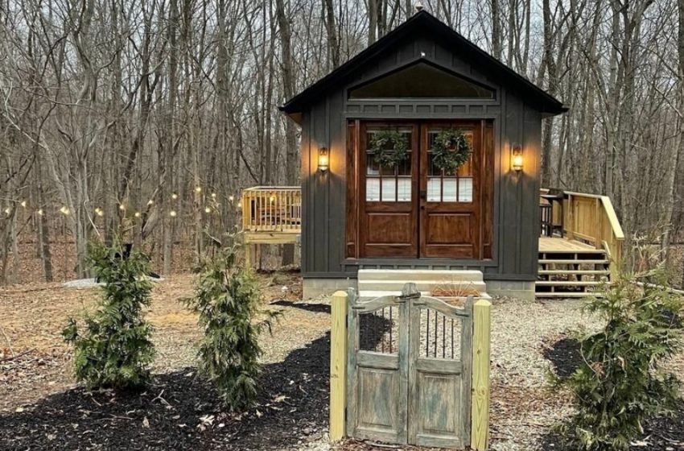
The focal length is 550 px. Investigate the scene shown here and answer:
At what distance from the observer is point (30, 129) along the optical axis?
1370cm

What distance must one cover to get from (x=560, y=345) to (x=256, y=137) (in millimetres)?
16978

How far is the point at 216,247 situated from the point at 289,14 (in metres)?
14.6

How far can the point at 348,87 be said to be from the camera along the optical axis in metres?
8.61

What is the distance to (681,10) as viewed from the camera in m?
11.8

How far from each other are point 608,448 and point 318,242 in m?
5.98

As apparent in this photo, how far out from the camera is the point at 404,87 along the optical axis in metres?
8.63

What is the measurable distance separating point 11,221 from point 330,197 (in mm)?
11149

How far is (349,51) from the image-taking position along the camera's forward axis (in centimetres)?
1966

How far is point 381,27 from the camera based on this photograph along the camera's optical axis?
55.4 ft

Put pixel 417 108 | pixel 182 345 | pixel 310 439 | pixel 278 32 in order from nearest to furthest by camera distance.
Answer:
pixel 310 439, pixel 182 345, pixel 417 108, pixel 278 32

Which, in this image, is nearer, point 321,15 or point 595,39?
point 595,39

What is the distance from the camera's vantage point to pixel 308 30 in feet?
64.9

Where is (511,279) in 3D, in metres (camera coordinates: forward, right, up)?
(8.69, 2.69, -0.86)

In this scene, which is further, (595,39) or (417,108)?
(595,39)

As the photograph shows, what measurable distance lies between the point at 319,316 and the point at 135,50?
10.8 metres

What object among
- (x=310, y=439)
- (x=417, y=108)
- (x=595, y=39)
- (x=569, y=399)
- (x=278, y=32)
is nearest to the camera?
(x=310, y=439)

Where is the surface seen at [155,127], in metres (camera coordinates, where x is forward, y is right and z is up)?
(17.72, -6.03, 3.17)

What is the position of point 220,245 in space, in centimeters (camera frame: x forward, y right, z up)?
(449, -99, -16)

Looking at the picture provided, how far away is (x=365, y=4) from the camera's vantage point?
766 inches

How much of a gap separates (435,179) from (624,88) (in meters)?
8.40

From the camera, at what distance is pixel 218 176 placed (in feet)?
63.1
